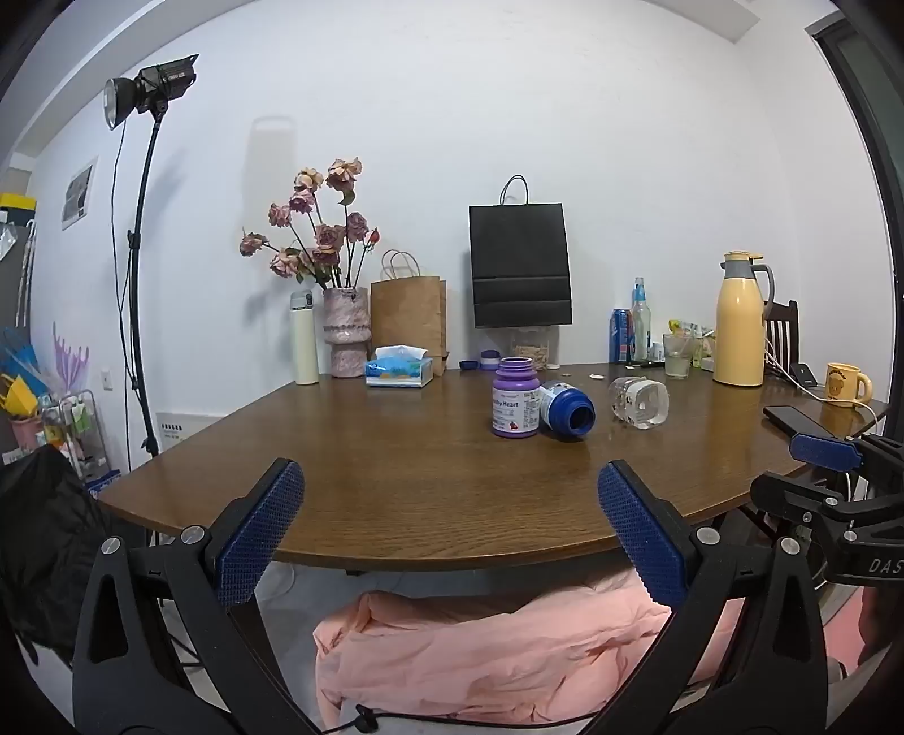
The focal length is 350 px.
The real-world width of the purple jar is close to 2.5 in.
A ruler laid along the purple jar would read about 4.1 in.
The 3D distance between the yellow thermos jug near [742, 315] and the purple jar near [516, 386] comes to 24.1 in.
